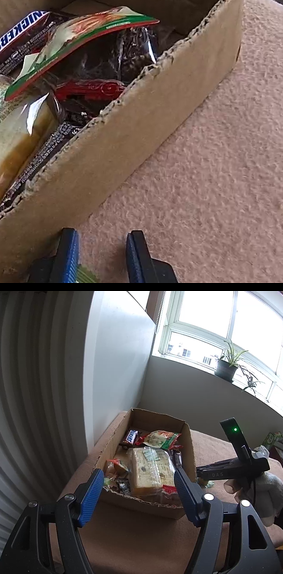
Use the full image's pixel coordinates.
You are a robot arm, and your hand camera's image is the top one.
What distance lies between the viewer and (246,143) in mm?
134

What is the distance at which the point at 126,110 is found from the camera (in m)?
0.09

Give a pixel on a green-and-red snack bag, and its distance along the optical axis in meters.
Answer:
(86,35), 0.116 meters

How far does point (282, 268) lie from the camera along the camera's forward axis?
10.3cm

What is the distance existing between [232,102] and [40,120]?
10.0 cm

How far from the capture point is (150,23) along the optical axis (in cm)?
11.6

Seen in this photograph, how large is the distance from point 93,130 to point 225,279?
0.08 metres

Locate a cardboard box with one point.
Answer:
[142, 135]

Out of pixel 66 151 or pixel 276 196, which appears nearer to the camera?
pixel 66 151

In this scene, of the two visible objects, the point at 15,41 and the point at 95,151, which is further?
the point at 15,41

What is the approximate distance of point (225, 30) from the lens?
4.39 inches

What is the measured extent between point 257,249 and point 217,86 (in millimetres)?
90

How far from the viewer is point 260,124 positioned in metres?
0.14

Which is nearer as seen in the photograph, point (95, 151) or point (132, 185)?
point (95, 151)

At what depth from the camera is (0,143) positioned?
0.11 m

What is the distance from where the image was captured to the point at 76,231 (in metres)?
0.11

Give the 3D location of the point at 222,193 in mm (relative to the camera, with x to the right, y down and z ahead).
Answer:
(38, 23, 125)

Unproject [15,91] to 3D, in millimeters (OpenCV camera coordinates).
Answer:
(-58, -24, 119)
